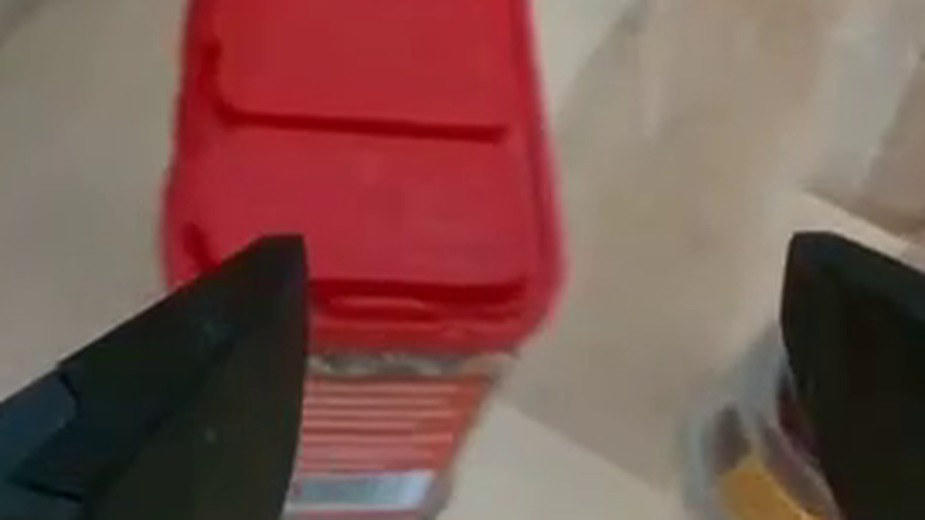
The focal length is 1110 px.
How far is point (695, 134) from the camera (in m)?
0.257
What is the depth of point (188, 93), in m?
0.141
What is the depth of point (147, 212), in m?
0.221
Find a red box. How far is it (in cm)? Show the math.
Position in the image: (355, 212)
Opposite edges: (161, 222), (559, 222)
Apparent size = 559 − 161 = 398 px
Physical size ≈ 4.9 cm
Depth = focal length × physical size ÷ apparent size = 1110 × 4.9 ÷ 398 = 13.7 cm
